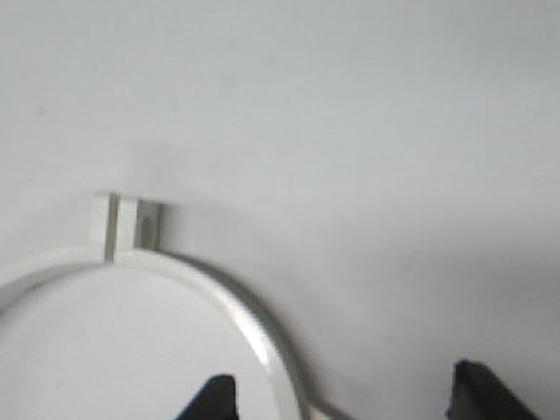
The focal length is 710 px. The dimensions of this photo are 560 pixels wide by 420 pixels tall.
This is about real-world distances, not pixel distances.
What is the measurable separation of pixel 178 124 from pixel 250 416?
0.096 meters

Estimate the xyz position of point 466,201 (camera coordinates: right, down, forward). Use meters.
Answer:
(0.058, -0.003, 0.221)

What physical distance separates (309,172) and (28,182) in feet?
0.299

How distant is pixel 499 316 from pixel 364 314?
0.042 metres

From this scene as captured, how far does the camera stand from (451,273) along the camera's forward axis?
219 mm

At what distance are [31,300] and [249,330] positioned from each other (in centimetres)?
7.4

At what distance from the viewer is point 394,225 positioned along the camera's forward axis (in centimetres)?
22.3

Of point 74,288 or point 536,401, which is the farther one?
point 74,288

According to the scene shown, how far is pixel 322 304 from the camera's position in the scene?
224 millimetres

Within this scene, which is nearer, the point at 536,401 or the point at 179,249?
the point at 536,401

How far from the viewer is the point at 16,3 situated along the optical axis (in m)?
0.247

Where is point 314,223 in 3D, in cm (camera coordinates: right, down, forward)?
(1.1, 0.4, 22.7)

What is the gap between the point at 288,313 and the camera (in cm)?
22.5

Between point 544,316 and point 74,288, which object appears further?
point 74,288

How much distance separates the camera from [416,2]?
229mm

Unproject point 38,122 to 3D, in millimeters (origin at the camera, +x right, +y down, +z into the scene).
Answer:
(-78, -28, 243)

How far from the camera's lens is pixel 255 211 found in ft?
0.753

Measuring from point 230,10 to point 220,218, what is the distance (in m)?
0.068

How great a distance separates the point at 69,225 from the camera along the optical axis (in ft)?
0.780

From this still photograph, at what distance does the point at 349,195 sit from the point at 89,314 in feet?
0.298

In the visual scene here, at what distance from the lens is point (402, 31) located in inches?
9.01
